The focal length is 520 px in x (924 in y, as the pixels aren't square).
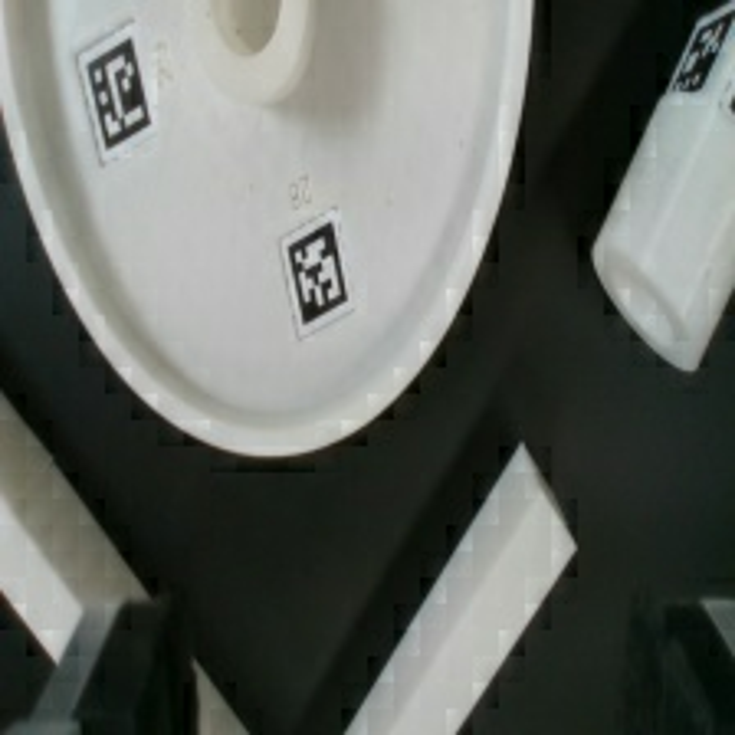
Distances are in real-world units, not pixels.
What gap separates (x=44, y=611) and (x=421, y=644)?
161 millimetres

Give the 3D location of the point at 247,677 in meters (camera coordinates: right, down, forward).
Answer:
(-0.060, 0.086, 0.250)

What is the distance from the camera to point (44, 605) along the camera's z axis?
0.719 feet

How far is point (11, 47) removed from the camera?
193 mm

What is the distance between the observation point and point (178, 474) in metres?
0.235

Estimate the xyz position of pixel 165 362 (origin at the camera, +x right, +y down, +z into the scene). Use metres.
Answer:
(-0.088, 0.000, 0.221)

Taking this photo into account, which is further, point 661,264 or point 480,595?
point 480,595

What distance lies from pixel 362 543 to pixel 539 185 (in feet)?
0.383

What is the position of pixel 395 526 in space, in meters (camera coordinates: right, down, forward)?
(0.010, 0.042, 0.236)

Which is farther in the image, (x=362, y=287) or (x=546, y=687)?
(x=546, y=687)

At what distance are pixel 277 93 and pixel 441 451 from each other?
11.0 centimetres

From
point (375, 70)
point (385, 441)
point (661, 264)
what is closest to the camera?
point (661, 264)

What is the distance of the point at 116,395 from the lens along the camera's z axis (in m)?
0.230

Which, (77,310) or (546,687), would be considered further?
(546,687)

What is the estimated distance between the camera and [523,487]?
216 millimetres

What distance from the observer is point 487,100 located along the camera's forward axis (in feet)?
0.666

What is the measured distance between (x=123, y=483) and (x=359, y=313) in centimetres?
11.7

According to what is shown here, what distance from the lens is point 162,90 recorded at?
0.680 feet

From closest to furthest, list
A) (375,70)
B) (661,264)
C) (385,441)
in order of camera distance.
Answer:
(661,264)
(375,70)
(385,441)

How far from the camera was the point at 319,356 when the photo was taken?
222 mm

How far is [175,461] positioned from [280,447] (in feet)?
0.184

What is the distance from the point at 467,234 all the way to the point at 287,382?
3.28 inches

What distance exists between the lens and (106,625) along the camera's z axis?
0.077m
